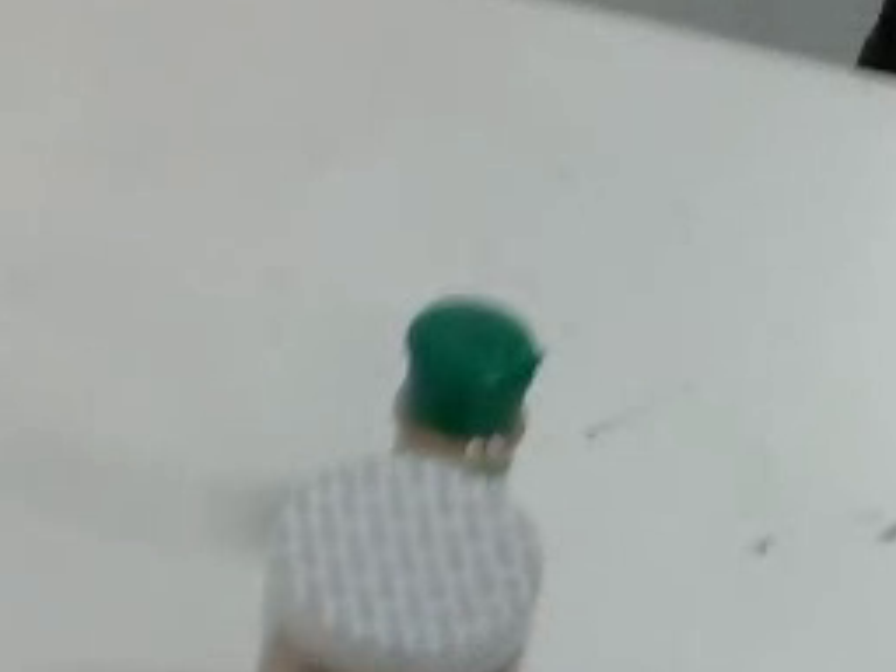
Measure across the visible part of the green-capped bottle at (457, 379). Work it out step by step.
Physical span ≈ 3.2 cm
Endpoints: (409, 368), (521, 395)
Span in pixels = √((521 - 409)² + (395 - 368)²) = 115 px
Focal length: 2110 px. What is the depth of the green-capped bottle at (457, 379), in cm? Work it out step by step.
Depth = focal length × physical span / span in pixels = 2110 × 3.2 / 115 = 58.7 cm
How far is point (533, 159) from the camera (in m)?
0.829
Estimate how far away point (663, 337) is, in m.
0.765
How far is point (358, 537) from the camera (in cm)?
49.7
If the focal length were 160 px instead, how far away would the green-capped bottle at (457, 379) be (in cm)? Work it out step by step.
Depth = focal length × physical span / span in pixels = 160 × 3.2 / 115 = 4.5 cm
